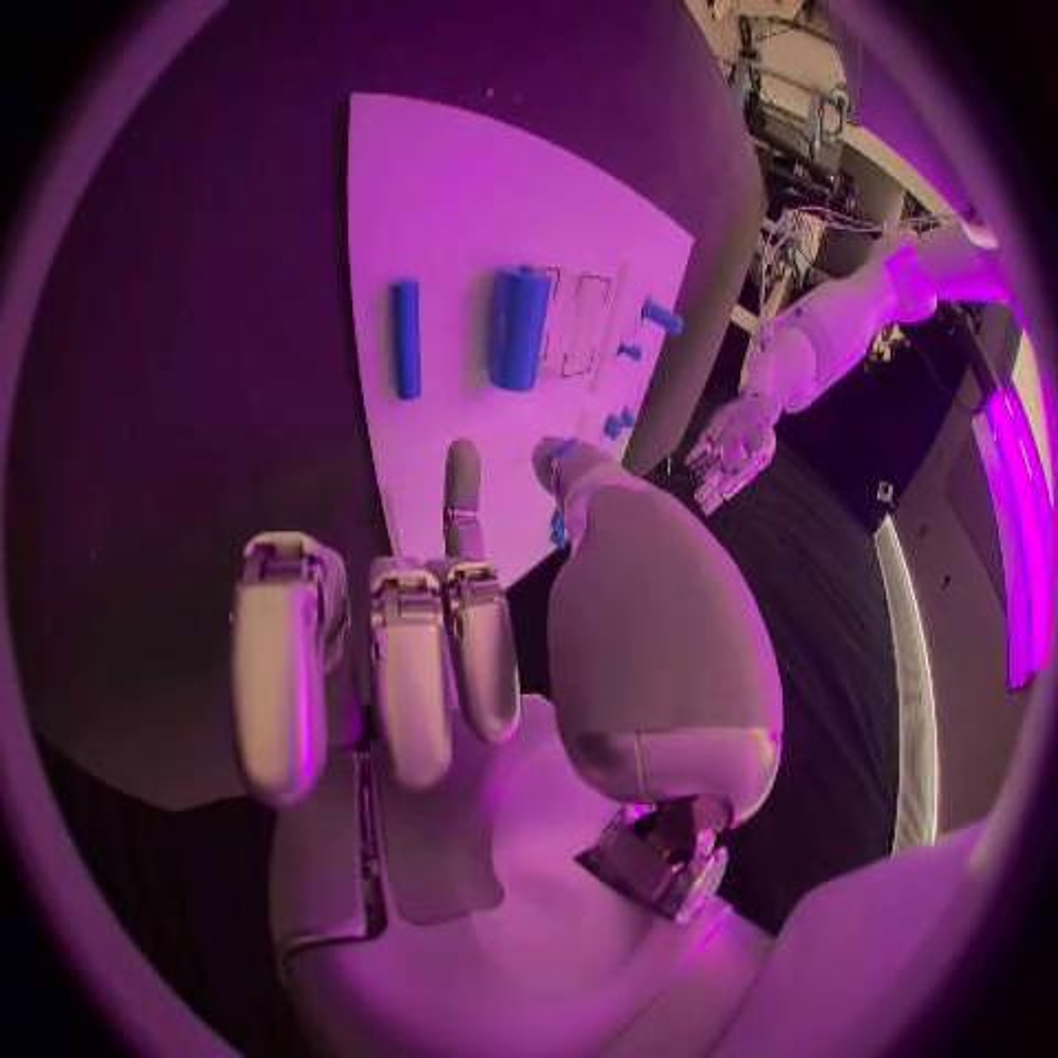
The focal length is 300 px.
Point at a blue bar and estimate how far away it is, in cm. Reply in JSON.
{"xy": [406, 292], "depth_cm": 11.3}
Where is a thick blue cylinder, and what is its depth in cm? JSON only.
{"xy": [519, 298], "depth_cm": 14.6}
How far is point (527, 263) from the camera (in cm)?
16.5
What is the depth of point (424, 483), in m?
0.204
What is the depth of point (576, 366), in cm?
22.9
